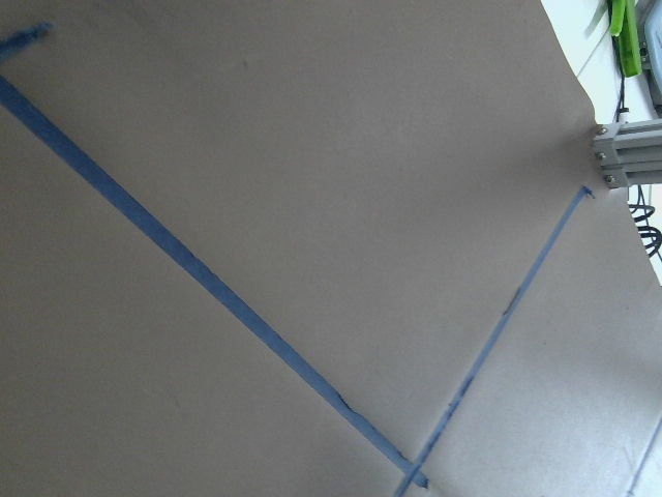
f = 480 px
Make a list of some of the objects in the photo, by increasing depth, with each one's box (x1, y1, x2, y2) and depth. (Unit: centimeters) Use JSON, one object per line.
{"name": "blue tape strip", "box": [0, 23, 52, 63], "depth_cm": 22.4}
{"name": "blue tape strip", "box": [0, 77, 413, 473], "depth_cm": 22.8}
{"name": "green plastic object", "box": [610, 0, 642, 77], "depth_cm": 70.4}

